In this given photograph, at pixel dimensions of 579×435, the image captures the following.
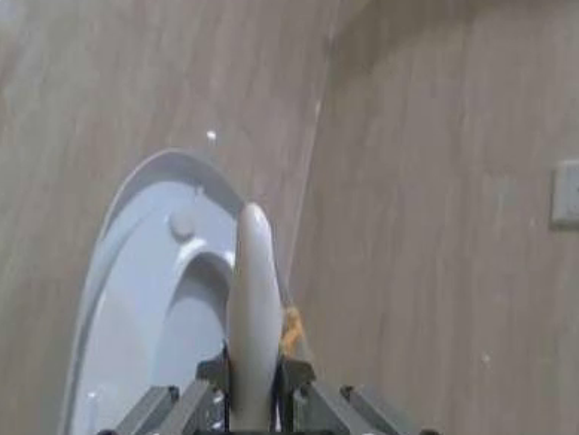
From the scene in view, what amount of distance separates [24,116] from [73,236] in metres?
0.154

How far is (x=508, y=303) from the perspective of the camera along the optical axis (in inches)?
34.12

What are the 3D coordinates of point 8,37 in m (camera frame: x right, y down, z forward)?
(-0.411, -0.197, 0.665)

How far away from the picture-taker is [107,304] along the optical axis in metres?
0.458

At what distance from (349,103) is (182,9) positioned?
1.492 ft

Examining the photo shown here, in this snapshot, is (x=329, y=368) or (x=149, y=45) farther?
(x=329, y=368)

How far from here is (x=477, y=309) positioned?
0.891 m

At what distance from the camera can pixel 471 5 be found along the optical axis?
1.055m

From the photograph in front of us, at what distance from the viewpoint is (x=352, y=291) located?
1052 mm

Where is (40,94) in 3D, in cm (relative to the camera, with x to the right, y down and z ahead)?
(-38.0, -14.1, 70.0)

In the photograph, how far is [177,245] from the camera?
560mm

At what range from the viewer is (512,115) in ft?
3.078

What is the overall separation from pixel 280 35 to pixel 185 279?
0.671 metres

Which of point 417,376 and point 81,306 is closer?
point 81,306

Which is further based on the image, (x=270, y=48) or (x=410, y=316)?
(x=270, y=48)

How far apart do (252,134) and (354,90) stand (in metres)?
0.291

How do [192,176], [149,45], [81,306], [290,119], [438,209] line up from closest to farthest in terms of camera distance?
[81,306], [192,176], [149,45], [438,209], [290,119]

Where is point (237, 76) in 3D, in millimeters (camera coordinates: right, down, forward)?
(-116, -225, 1031)

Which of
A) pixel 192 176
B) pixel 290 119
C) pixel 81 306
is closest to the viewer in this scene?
pixel 81 306

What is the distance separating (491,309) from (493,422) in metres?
0.143

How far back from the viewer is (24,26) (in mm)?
683

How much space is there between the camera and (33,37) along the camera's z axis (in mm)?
694

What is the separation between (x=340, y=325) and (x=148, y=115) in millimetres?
512
